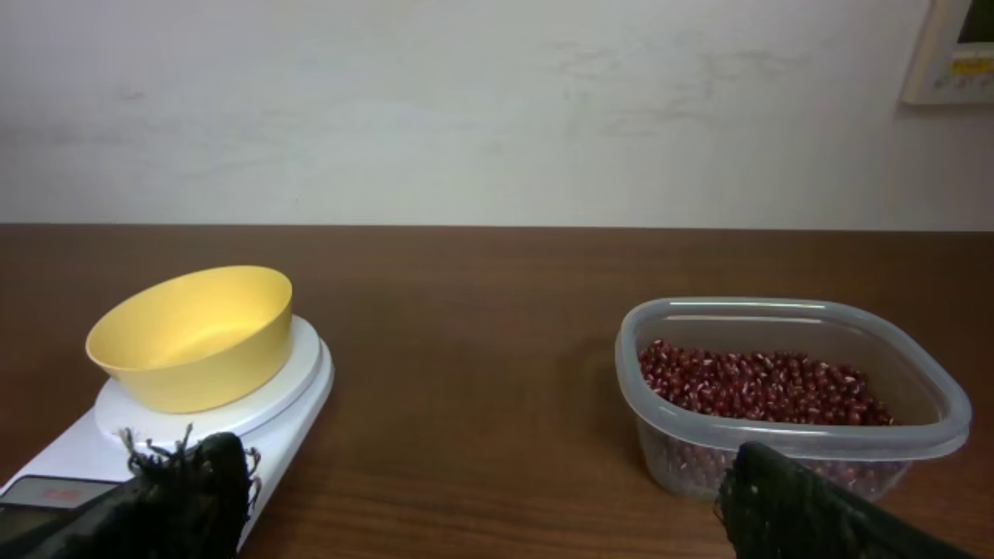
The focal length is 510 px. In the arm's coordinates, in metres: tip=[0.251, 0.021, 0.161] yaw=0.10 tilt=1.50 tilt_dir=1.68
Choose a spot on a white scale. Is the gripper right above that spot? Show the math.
White scale: pixel (295, 395)
Spot straight below the gripper: below the picture
Gap right in the picture ≈ -0.138 m
Gap up in the picture ≈ 0.184 m
Picture right, in the arm's axes = (cos(yaw), sin(yaw)) = (cos(0.10), sin(0.10)) = (0.995, 0.100)
Picture up, in the arm's axes = (-sin(yaw), cos(yaw)) = (-0.100, 0.995)
Move = gap right × picture right + gap up × picture up = -0.138 × (0.995, 0.100) + 0.184 × (-0.100, 0.995) = (-0.156, 0.169) m
Target = tip + move = (0.251, 0.021) + (-0.156, 0.169) = (0.095, 0.190) m
Distance to move = √((-0.156)² + 0.169²) = 0.230 m
Lined up (within 0.02 m)? 0.230 ≥ 0.02, so no
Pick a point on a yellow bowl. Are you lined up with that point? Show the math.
Yellow bowl: pixel (196, 336)
Spot straight below the gripper: below the picture
Gap right in the picture ≈ -0.228 m
Gap up in the picture ≈ 0.236 m
Picture right, in the arm's axes = (cos(yaw), sin(yaw)) = (cos(0.10), sin(0.10)) = (0.995, 0.100)
Picture up, in the arm's axes = (-sin(yaw), cos(yaw)) = (-0.100, 0.995)
Move = gap right × picture right + gap up × picture up = -0.228 × (0.995, 0.100) + 0.236 × (-0.100, 0.995) = (-0.250, 0.212) m
Target = tip + move = (0.251, 0.021) + (-0.250, 0.212) = (0.001, 0.233) m
Distance to move = √((-0.250)² + 0.212²) = 0.328 m
Lined up (within 0.02 m)? 0.328 ≥ 0.02, so no
